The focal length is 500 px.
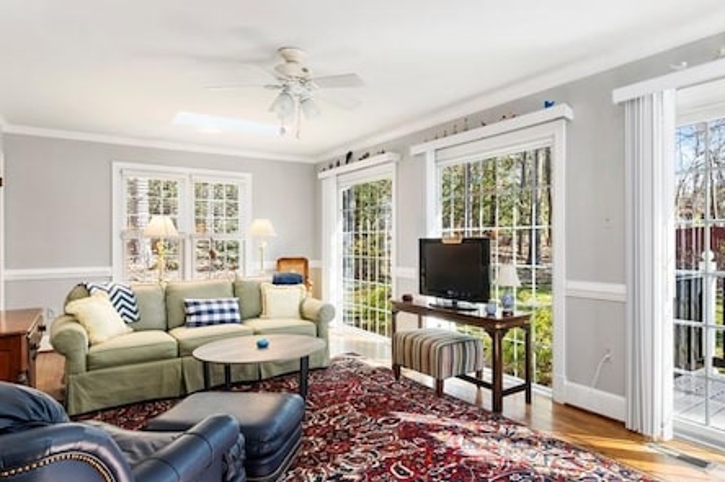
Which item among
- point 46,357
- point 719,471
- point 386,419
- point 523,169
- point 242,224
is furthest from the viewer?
point 242,224

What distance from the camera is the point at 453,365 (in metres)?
3.75

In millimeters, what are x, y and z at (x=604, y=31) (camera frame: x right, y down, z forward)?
(1526, -1310, 2991)

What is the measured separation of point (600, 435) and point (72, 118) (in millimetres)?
5784

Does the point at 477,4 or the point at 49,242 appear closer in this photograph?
the point at 477,4

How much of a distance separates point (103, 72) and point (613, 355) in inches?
171

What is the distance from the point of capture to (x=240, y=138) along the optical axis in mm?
6387

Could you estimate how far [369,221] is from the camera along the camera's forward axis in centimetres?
639

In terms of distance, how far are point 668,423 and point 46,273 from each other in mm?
6477

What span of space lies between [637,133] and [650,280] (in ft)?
3.14

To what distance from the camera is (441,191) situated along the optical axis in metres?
5.06

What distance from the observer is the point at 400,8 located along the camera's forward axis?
2.83 metres

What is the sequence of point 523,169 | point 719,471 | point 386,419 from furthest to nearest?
point 523,169
point 386,419
point 719,471

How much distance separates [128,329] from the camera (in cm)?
444

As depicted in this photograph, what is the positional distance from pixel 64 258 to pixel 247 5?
469 centimetres

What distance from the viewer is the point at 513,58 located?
3.49m

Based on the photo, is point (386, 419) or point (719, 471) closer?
point (719, 471)

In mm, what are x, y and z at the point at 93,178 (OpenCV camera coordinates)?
(-3175, -736, 6391)

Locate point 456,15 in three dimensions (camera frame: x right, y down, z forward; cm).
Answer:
(56, -131, 287)

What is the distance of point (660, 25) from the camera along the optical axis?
2.85 m

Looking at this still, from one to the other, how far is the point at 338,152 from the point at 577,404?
4.59 m

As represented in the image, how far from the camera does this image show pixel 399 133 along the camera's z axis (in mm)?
5589

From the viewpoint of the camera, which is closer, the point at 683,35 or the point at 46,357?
the point at 683,35
